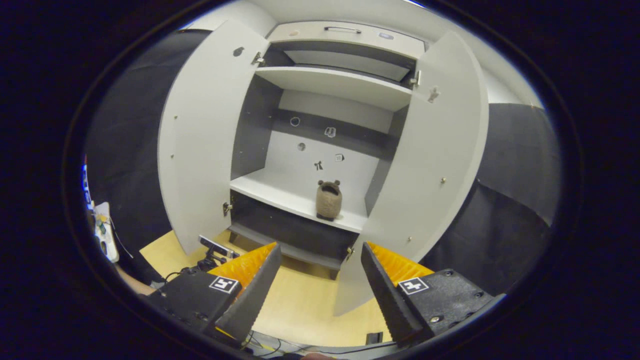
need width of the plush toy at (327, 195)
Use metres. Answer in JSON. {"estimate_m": 0.070}
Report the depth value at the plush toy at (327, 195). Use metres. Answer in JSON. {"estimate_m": 0.429}
